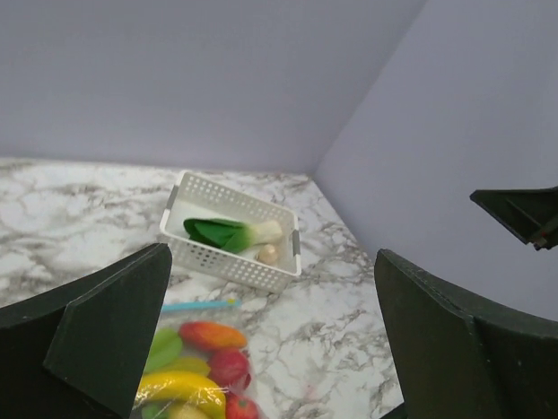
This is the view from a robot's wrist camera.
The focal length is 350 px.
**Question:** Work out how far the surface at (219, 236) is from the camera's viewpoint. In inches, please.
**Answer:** 28.3 in

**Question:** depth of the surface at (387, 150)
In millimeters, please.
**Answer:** 1022 mm

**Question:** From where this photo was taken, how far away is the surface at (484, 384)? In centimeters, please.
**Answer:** 6.4 cm

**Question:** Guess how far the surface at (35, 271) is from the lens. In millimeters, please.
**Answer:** 569 mm

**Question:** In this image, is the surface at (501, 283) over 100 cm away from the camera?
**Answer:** No

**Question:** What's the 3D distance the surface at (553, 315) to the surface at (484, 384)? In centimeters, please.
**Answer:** 87.9 cm

